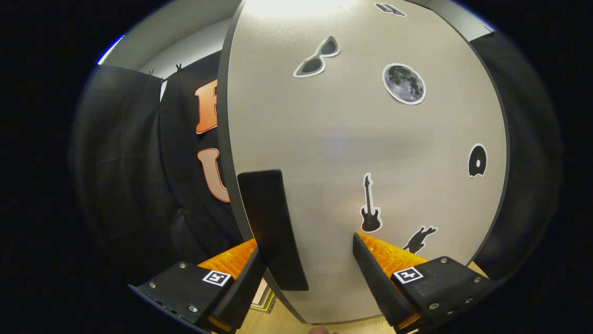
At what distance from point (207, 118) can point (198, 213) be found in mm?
598

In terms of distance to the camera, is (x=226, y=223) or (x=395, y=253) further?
(x=226, y=223)

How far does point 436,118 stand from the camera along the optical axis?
0.378ft

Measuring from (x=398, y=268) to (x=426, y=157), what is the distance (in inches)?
4.41

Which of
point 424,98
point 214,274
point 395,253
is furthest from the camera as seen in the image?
point 424,98

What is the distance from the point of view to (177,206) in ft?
2.611

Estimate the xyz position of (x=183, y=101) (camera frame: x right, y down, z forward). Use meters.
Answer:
(-0.689, -0.441, 0.782)

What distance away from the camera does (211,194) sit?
2.640ft

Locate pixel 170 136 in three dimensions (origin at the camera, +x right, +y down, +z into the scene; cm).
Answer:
(-76.6, -20.3, 80.5)

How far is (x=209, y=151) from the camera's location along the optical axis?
30.53 inches

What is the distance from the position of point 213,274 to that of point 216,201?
2.745 ft

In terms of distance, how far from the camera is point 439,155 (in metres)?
0.120

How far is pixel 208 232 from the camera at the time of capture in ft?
2.737

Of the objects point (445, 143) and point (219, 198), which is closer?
point (445, 143)

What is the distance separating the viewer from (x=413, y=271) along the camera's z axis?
2.28 inches

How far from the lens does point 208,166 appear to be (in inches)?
30.97

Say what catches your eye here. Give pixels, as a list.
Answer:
- shoe cabinet door (360, 144)
- guitar sticker (368, 209)

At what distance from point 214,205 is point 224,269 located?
2.768 feet
